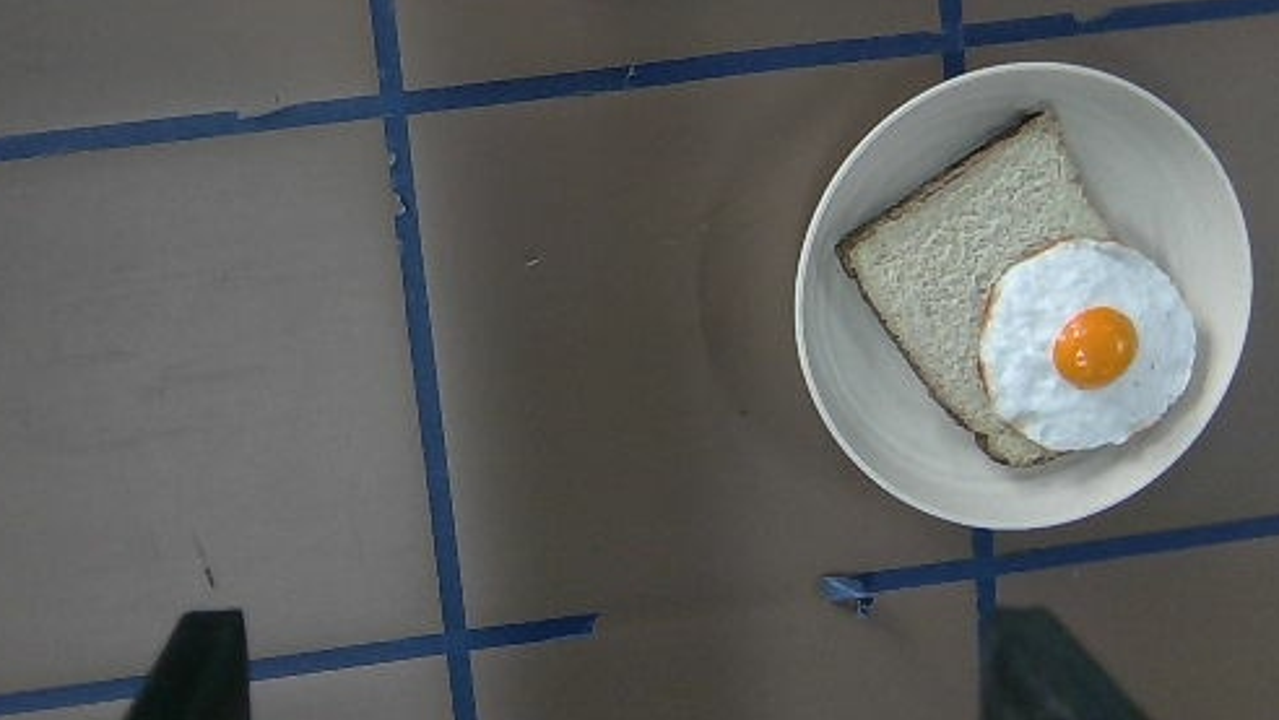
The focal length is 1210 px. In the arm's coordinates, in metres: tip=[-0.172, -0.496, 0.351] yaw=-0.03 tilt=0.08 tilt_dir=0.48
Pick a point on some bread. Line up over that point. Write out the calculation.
Bread: pixel (929, 261)
Where the gripper would land: (486, 282)
Offset right in the image ≈ 0.186 m
Offset up in the image ≈ 0.007 m
Image right, in the arm's axes = (cos(yaw), sin(yaw)) = (cos(-0.03), sin(-0.03)) = (1.000, -0.030)
Image up, in the arm's axes = (-sin(yaw), cos(yaw)) = (0.030, 1.000)
Move = offset right · image right + offset up · image up = 0.186 · (1.000, -0.030) + 0.007 · (0.030, 1.000) = (0.186, 0.001) m
Goal = tip + move = (-0.172, -0.496) + (0.186, 0.001) = (0.014, -0.495) m
Length of the move = √(0.186² + 0.001²) = 0.186 m
Lined up to begin with (within 0.02 m)? 0.186 ≥ 0.02, so no
